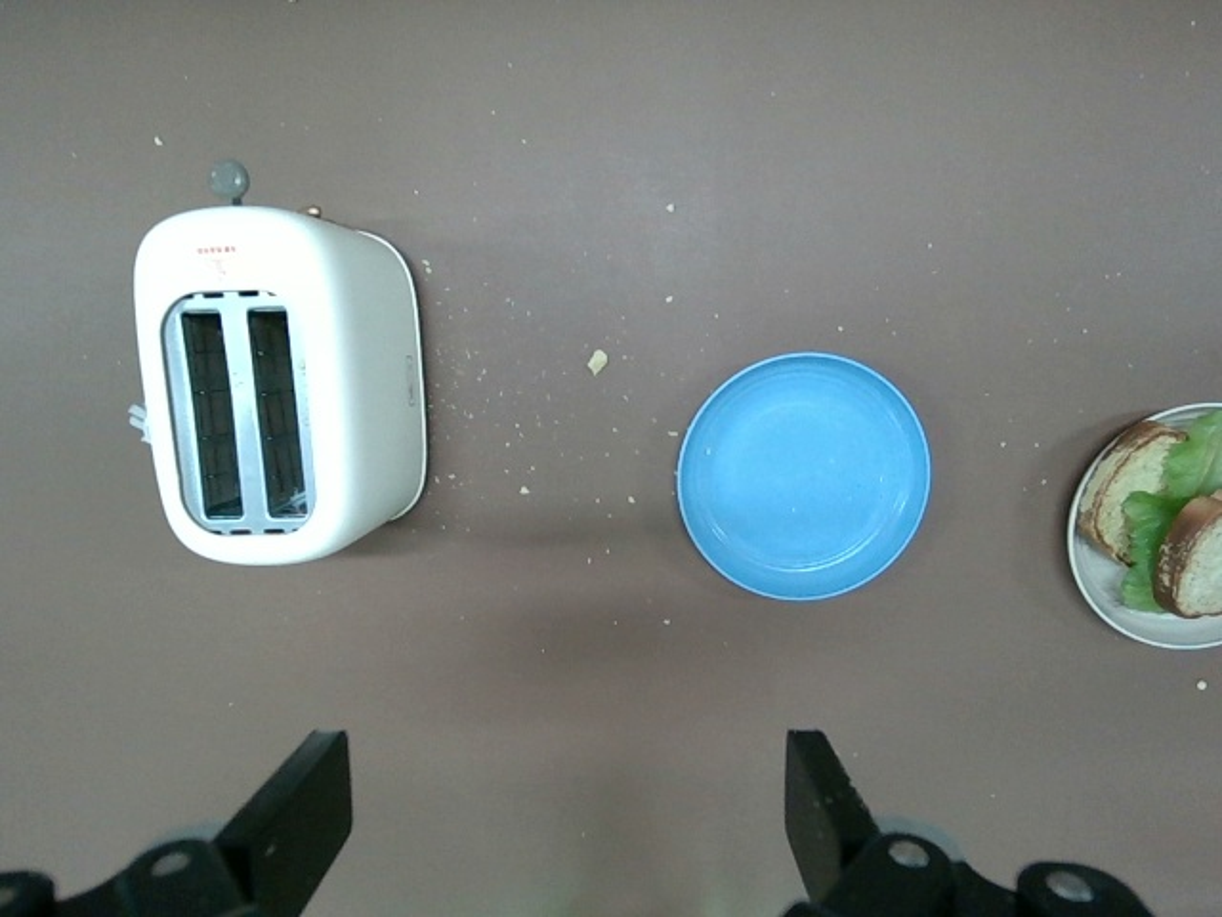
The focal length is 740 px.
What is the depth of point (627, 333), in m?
0.59
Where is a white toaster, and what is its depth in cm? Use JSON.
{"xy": [279, 381], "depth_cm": 47.9}
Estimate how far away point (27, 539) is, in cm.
64.2
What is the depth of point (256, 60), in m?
0.57
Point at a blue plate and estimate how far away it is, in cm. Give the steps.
Pixel: (804, 474)
Opposite edges: (714, 566), (895, 385)
Apparent size = √((895 − 714)² + (566 − 385)²) = 256 px
Actual size ≈ 20.0 cm
Depth = focal length × actual size ÷ apparent size = 740 × 20.0 ÷ 256 = 57.8 cm
